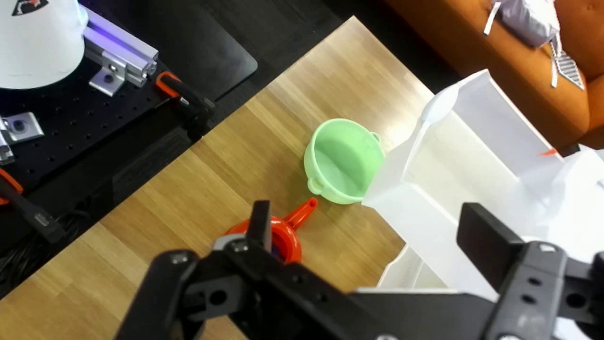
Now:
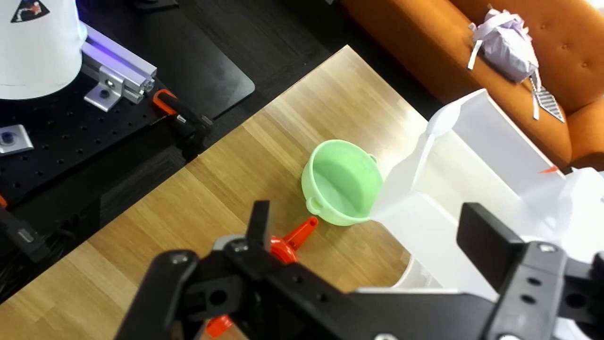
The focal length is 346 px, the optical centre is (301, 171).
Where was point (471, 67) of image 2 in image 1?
[487, 32]
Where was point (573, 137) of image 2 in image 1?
[592, 105]
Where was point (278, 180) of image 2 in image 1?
[281, 160]
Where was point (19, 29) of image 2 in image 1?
[19, 22]
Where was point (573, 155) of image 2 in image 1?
[591, 124]
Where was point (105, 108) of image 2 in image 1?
[110, 93]
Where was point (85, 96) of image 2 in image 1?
[90, 81]
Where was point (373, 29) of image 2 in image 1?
out of view
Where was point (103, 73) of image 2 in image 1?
[106, 58]
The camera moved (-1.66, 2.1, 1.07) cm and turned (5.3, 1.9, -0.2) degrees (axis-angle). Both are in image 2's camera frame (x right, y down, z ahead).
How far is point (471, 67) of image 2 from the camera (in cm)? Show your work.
Match in image 1: (487, 32)
Lens distortion: small
With the camera's turn undone = (487, 32) rotated by (-5.3, -1.9, 0.2) degrees = (467, 70)
Disparity in x = 467 - 471 = -4 px, too small to triangulate
Estimated depth ≈ 206.2 cm
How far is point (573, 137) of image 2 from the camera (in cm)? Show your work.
Match in image 1: (592, 105)
Lens distortion: small
With the camera's turn undone = (592, 105) rotated by (-5.3, -1.9, 0.2) degrees = (570, 140)
Disparity in x = 570 - 573 = -3 px, too small to triangulate
Estimated depth ≈ 233.6 cm
